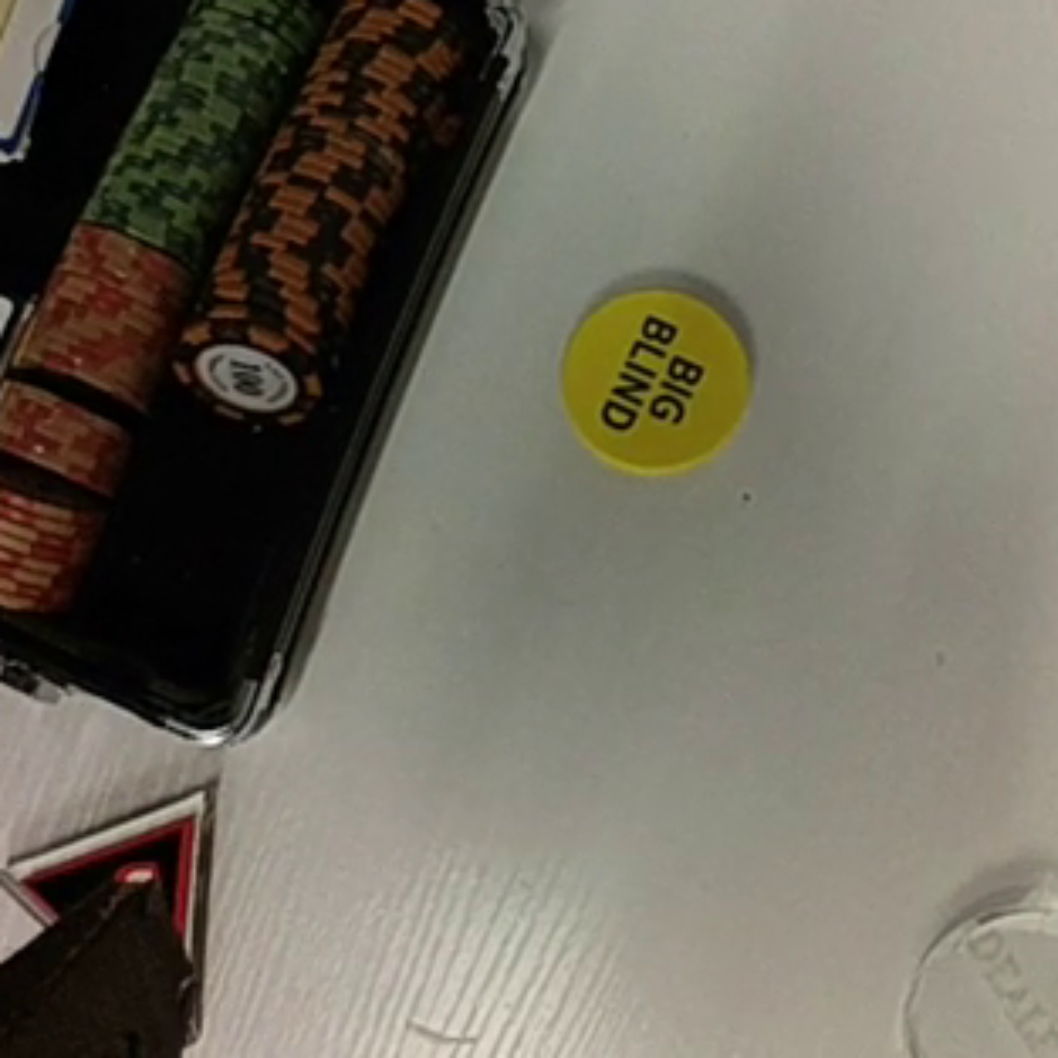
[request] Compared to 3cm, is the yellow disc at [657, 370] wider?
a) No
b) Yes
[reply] b
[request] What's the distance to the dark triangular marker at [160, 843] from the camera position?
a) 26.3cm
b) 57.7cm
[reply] a
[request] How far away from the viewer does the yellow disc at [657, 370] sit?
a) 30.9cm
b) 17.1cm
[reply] a
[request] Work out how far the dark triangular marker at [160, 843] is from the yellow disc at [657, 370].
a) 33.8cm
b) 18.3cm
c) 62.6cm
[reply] b
